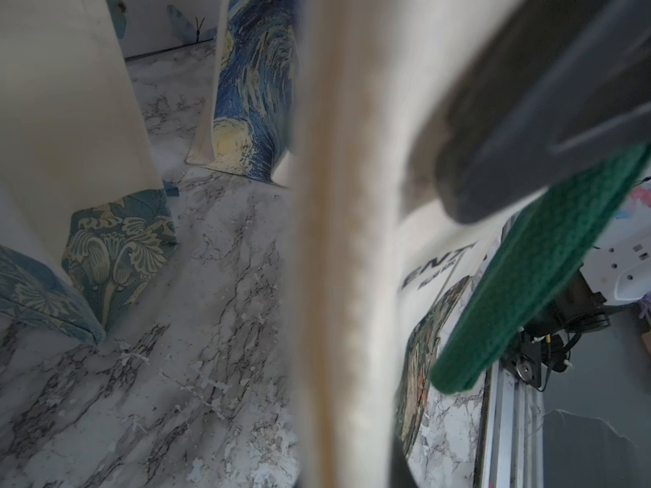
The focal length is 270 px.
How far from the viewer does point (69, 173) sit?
0.649 feet

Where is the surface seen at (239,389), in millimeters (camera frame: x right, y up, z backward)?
(-86, -138, -285)

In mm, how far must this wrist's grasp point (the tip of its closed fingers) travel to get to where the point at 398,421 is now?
273

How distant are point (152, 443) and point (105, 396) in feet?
0.185

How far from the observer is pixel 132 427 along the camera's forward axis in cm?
24.7

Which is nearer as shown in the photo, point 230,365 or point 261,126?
point 230,365

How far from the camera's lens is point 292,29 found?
30.3cm

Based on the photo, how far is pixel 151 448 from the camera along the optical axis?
0.244 m

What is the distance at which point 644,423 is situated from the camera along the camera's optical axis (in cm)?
44.1

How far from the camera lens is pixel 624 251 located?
0.289 meters

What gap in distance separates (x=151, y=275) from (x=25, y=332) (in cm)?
9.7

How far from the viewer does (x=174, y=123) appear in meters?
0.433

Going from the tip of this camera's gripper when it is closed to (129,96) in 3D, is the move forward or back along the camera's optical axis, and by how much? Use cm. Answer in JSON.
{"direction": "forward", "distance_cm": 9.8}

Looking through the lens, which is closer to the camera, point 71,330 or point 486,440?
point 71,330

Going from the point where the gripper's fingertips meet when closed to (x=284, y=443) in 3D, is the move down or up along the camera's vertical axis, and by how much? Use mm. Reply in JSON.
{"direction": "down", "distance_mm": 133}

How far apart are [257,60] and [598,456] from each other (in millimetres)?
713

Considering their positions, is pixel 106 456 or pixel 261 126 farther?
pixel 261 126

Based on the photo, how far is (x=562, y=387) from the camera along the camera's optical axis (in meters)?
0.421

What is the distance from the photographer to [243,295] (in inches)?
13.21

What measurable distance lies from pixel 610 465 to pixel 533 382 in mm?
176

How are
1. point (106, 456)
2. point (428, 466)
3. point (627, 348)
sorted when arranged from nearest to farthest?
point (106, 456)
point (428, 466)
point (627, 348)

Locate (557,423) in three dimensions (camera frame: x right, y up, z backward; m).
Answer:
(0.357, -0.258, -0.384)

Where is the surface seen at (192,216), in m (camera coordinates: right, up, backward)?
(-0.167, 0.032, -0.366)

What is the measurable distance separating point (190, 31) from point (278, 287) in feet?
1.698

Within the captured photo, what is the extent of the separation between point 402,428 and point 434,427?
0.049m

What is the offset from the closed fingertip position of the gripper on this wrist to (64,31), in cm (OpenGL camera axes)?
(-13.7, 15.1, -5.6)

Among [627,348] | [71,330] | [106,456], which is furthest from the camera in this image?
[627,348]
